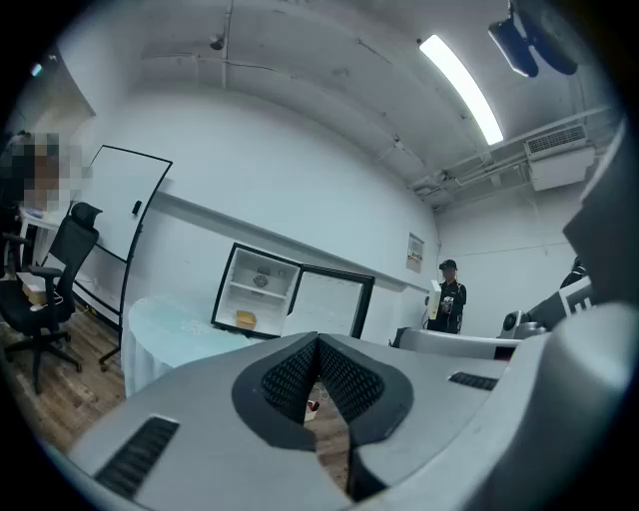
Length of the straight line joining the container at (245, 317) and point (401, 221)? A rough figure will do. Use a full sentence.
The container at (245, 317) and point (401, 221) are 222 centimetres apart.

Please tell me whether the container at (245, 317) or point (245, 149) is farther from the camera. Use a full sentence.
Between the container at (245, 317) and point (245, 149), the one lying at greater depth is point (245, 149).

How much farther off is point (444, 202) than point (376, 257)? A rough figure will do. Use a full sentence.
The front-to-back separation from point (376, 257) back to point (444, 202) is 44 centimetres.

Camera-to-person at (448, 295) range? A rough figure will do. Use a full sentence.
The distance between the lens and the person at (448, 295) is 142 centimetres.

